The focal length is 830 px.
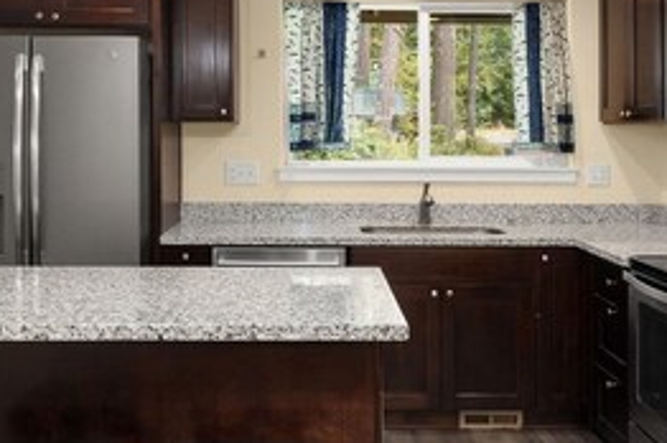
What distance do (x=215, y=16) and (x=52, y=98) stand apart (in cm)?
98

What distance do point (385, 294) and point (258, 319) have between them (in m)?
0.49

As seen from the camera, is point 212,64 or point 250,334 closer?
point 250,334

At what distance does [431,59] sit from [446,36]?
0.50ft

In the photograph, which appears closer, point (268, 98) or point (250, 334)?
point (250, 334)

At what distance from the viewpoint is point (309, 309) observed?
2058 millimetres

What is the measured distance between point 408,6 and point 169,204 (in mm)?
1682

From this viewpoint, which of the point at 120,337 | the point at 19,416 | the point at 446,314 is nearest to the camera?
the point at 120,337

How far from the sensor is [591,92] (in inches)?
177

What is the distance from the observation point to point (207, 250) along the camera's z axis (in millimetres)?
3779

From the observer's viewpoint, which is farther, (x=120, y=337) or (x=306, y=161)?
(x=306, y=161)

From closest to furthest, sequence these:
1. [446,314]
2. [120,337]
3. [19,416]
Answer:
[120,337] < [19,416] < [446,314]

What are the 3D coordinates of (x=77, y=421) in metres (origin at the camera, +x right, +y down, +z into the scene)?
(-0.68, 0.52, 2.22)

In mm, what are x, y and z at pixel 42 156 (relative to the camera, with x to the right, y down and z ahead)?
(-1209, -271, 3360)

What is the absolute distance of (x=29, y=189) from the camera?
3336 millimetres

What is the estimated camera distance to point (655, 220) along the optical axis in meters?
4.51

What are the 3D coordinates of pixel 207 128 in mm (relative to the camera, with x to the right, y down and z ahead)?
(-678, -501, 4383)

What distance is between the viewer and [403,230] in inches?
163

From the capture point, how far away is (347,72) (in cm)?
447

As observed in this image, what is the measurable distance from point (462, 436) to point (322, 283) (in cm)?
184

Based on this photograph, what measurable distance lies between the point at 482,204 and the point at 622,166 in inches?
30.2

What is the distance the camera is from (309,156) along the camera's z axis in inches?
178

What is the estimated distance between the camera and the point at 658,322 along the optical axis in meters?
3.05
